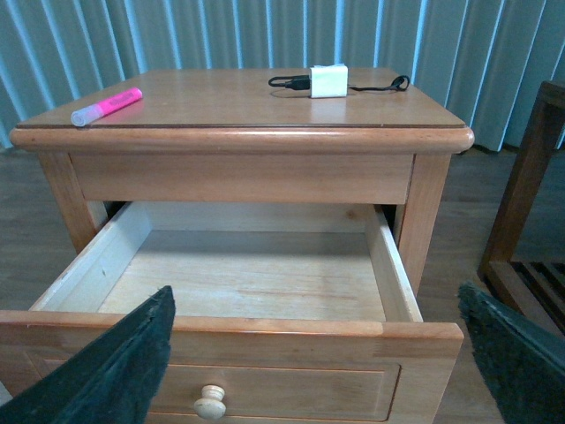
Q1. Is the drawer at pixel (264, 325) nearer the camera than the spot at pixel (381, 222), or is it the reverse?
(A) the drawer at pixel (264, 325)
(B) the spot at pixel (381, 222)
A1. (A)

Q2. Please verify whether the lens is less than 20 inches from the spot at pixel (274, 296).
(A) No
(B) Yes
A2. (B)

Q3. From the viewpoint of this shot, is the spot at pixel (111, 246) under 30 inches away?
(A) Yes
(B) No
A3. (A)

Q4. depth from camera for the spot at pixel (282, 371)
(A) 17.7 inches
(B) 29.6 inches
(C) 6.3 inches
(D) 10.5 inches
A4. (D)

Q5. Tell me the distance from the viewpoint to the spot at pixel (107, 23).
(A) 105.8 inches
(B) 56.0 inches
A5. (B)

Q6. the camera and the spot at pixel (161, 57) less than 30 inches apart?
(A) No
(B) Yes
A6. (A)

